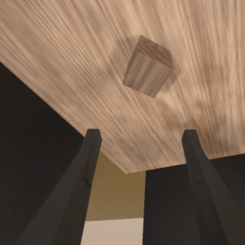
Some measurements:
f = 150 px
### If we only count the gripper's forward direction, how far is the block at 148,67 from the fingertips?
9.7 cm

